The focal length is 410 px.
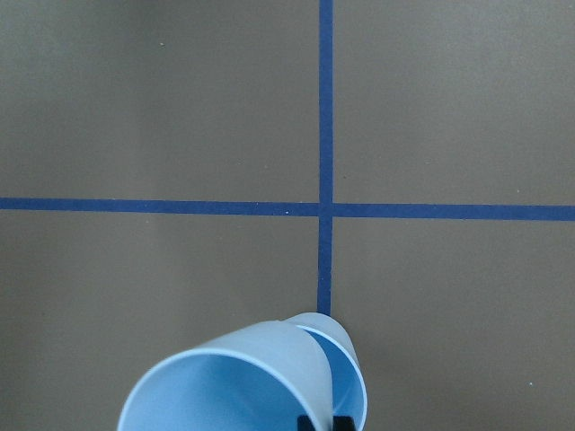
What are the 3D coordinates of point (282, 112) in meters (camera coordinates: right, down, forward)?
(-0.004, -0.075, 0.307)

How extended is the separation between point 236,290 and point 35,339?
18.1 centimetres

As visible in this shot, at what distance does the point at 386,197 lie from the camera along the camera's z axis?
29.3cm

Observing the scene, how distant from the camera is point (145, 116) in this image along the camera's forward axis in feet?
1.076

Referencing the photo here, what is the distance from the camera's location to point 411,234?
289 mm

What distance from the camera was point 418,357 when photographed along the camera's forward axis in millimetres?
288

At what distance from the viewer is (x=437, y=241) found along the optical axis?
28.6cm

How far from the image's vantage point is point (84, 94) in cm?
33.8

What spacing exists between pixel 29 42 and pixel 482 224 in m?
0.390

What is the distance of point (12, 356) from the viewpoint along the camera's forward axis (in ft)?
1.145

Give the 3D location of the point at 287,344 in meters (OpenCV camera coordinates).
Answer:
(0.000, 0.060, 0.190)

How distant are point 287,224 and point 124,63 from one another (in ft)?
0.608

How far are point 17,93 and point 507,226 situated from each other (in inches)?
15.74

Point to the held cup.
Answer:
(234, 382)

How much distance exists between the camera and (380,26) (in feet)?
0.968

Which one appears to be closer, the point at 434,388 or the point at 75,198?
the point at 434,388

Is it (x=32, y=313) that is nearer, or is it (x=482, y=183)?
(x=482, y=183)

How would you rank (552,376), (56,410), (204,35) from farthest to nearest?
(56,410) > (204,35) > (552,376)
